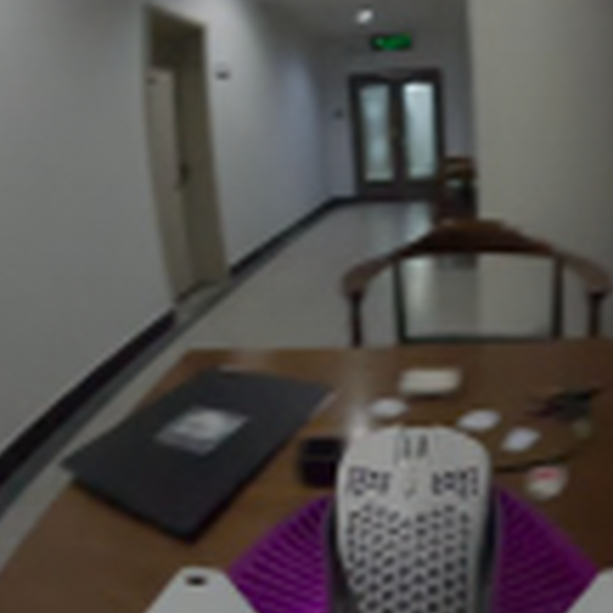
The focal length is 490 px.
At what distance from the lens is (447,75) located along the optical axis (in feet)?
20.356

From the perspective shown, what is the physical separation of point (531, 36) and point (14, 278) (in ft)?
7.265

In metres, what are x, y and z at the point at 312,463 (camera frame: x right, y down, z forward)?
(0.001, 0.158, 0.482)

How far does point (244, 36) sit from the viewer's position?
3.958 m

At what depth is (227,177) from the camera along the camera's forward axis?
4.018 metres

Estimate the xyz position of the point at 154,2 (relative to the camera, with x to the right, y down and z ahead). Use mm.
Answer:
(-1065, -1874, 2549)

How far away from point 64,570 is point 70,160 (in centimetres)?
224.3

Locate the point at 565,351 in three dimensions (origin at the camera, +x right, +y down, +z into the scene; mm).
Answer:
(388, 68, 671)

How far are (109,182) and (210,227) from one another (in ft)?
4.502

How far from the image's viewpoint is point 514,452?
18.74 inches

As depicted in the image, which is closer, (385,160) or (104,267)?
(104,267)

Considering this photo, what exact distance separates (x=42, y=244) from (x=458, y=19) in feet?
18.630

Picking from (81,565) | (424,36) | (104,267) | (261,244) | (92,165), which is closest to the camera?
(81,565)

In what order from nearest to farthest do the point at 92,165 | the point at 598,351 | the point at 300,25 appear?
the point at 598,351 < the point at 92,165 < the point at 300,25

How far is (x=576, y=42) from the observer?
120.0 centimetres

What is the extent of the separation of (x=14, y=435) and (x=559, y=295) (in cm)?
222.9

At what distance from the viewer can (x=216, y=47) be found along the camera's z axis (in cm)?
349.5

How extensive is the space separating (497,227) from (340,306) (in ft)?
6.554

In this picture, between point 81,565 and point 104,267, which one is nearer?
point 81,565

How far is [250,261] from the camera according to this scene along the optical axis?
180.53 inches

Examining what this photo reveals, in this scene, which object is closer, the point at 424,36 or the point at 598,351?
the point at 598,351

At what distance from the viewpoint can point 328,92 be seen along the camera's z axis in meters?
6.666

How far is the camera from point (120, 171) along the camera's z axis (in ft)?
8.582
